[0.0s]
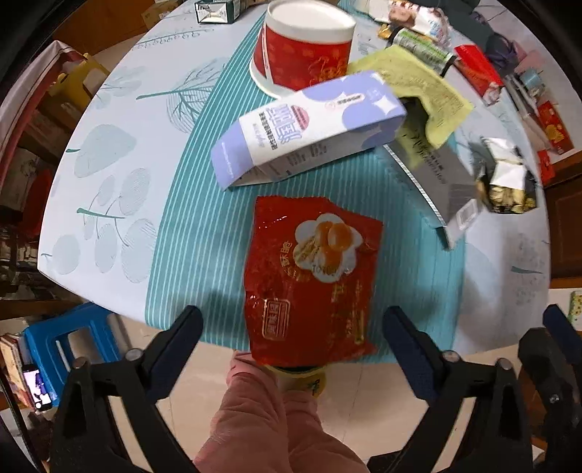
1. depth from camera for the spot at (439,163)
Its depth is about 0.124 meters.
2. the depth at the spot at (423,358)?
Around 0.068 meters.
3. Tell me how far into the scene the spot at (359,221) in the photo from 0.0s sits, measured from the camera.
0.118 meters or so.
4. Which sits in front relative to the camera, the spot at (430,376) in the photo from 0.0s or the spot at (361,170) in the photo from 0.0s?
The spot at (430,376) in the photo from 0.0s is nearer.
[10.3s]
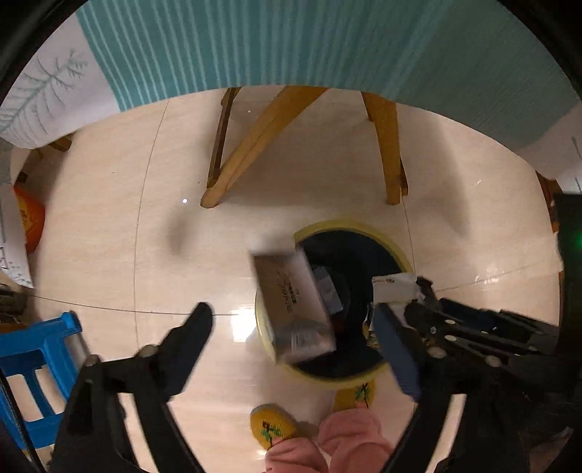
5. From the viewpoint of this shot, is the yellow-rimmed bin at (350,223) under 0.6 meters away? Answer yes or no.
Yes
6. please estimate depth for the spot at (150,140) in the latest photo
The spot at (150,140) in the latest photo sits about 0.578 meters away.
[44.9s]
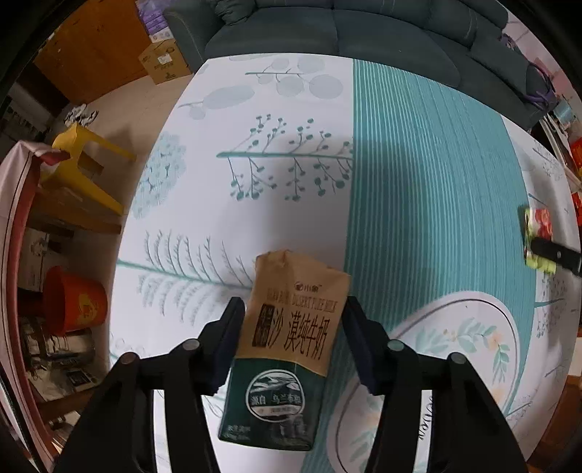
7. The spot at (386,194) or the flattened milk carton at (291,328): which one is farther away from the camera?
The more distant is the spot at (386,194).
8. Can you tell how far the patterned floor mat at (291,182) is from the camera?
Somewhere near 0.152 meters.
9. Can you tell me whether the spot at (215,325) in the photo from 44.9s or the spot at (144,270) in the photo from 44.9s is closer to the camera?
That's the spot at (215,325) in the photo from 44.9s.
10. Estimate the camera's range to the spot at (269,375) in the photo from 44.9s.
Close to 0.076 meters.
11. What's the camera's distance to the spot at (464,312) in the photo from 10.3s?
Estimated at 0.130 meters.
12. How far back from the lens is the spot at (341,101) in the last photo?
The depth is 0.166 meters.
